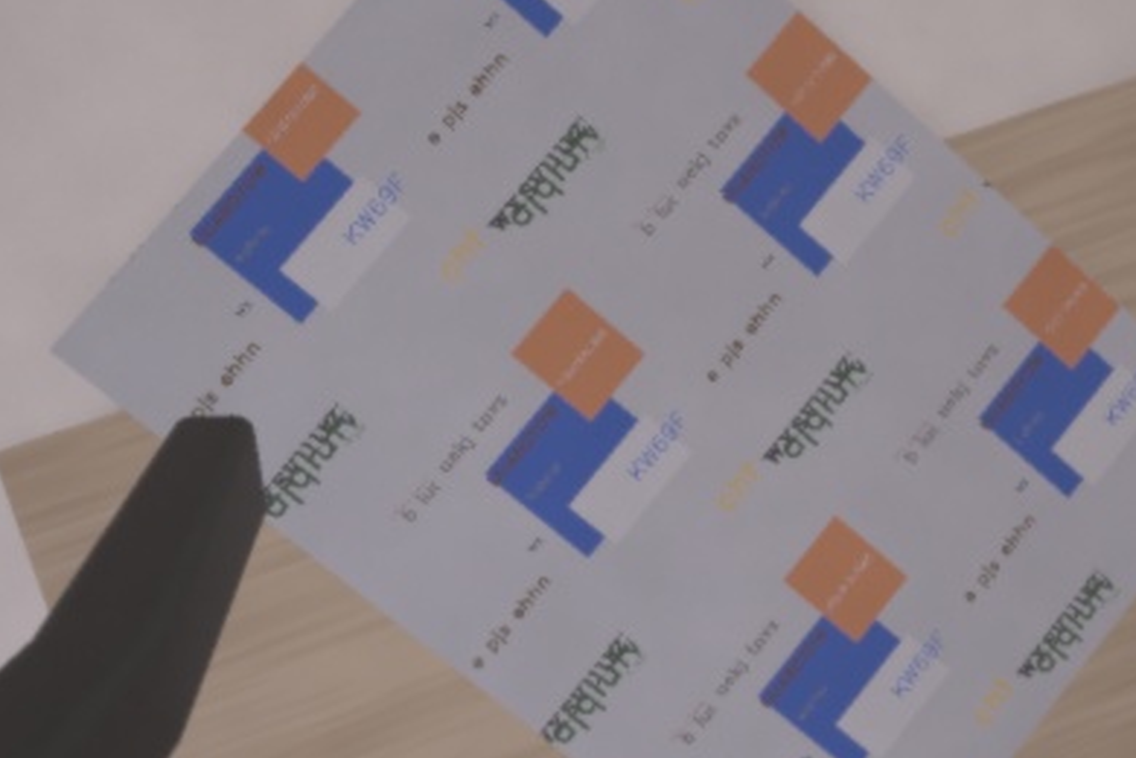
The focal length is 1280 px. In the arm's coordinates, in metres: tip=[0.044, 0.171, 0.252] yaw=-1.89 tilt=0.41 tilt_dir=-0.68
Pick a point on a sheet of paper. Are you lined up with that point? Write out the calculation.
Sheet of paper: pixel (671, 380)
Spot straight below the gripper: (544, 276)
Offset right in the image ≈ 0.036 m
Offset up in the image ≈ -0.031 m
Image right, in the arm's axes = (cos(yaw), sin(yaw)) = (cos(-1.89), sin(-1.89)) = (-0.314, -0.949)
Image up, in the arm's axes = (-sin(yaw), cos(yaw)) = (0.949, -0.314)
Move = offset right × image right + offset up × image up = 0.036 × (-0.314, -0.949) + (-0.031) × (0.949, -0.314) = (-0.041, -0.024) m
New position = tip + move = (0.044, 0.171) + (-0.041, -0.024) = (0.003, 0.147) m
Length of the move = √((-0.041)² + (-0.024)²) = 0.048 m
Lined up (within 0.02 m)? 0.048 ≥ 0.02, so no
